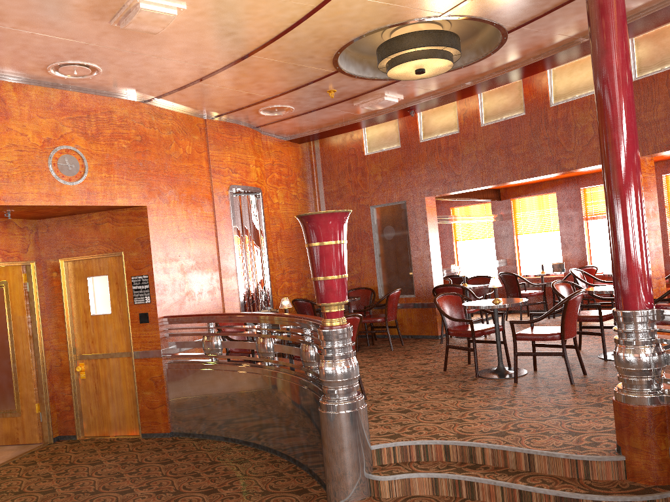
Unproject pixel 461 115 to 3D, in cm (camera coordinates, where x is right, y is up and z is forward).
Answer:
(171, 194, 783)

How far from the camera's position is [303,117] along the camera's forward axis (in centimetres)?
768

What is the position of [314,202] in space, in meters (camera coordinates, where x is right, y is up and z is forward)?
(-0.34, 0.92, 9.44)

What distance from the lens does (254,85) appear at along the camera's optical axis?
6130 mm

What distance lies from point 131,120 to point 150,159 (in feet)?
1.44

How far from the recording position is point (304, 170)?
9256 mm

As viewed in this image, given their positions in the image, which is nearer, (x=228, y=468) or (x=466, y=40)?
(x=228, y=468)

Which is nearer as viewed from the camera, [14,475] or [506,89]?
[14,475]

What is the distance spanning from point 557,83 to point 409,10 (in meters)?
3.01

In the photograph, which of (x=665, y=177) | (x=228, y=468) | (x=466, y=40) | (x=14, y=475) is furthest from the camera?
(x=665, y=177)

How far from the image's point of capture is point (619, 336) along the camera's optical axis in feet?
11.2

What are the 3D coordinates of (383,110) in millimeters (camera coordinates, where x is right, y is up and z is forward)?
(651, 1982, 7747)

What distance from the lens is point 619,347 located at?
3395mm

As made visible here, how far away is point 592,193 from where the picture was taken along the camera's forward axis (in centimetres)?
940

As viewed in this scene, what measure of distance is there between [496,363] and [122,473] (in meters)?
3.90

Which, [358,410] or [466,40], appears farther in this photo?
[466,40]

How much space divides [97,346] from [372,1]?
15.0 ft

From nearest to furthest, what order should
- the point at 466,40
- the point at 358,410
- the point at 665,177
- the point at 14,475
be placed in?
the point at 358,410, the point at 14,475, the point at 466,40, the point at 665,177

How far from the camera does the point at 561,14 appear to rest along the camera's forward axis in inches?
196

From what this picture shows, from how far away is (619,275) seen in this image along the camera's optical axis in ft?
11.0

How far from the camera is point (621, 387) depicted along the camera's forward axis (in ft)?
11.3

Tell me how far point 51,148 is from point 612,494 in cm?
525

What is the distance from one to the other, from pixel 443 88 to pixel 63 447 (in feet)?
19.2
